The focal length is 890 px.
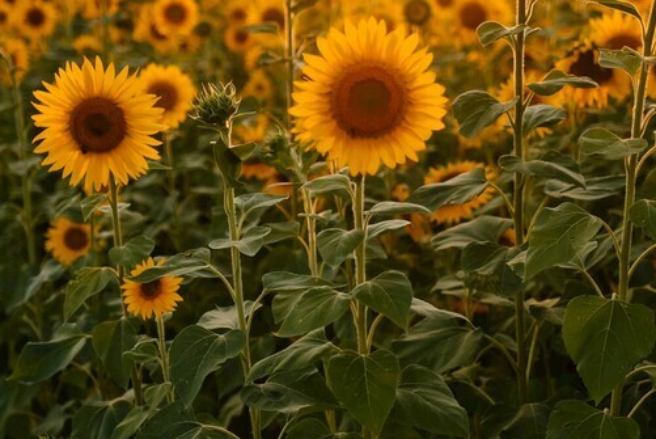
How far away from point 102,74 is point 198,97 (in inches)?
16.4

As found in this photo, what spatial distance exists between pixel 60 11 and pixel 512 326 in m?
6.94

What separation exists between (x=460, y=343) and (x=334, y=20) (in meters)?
4.23

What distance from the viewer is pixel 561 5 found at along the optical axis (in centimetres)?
571

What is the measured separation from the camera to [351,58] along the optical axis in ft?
6.49

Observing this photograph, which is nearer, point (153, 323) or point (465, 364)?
point (465, 364)

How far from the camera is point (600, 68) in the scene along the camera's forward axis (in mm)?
3375

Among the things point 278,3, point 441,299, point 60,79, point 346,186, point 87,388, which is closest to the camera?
point 346,186

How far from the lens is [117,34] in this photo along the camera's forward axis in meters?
6.61

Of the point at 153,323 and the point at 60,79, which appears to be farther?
the point at 153,323

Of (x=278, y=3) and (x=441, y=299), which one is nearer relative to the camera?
(x=441, y=299)

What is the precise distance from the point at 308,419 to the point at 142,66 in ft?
9.65

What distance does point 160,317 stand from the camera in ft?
7.82

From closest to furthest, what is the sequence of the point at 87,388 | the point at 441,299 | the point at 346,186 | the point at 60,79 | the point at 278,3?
the point at 346,186 → the point at 60,79 → the point at 441,299 → the point at 87,388 → the point at 278,3

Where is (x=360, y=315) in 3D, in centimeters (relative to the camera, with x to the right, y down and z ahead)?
(7, 20, 192)

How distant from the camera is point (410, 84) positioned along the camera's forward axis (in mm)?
1981

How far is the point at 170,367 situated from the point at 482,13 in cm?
424

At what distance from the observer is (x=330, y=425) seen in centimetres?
205

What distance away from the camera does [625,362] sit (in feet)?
5.64

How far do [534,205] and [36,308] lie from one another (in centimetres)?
184

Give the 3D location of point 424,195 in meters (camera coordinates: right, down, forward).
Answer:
(0.23, -0.06, 2.14)

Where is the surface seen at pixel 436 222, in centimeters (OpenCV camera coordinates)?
(42, 1, 346)

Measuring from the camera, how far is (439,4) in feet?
21.6
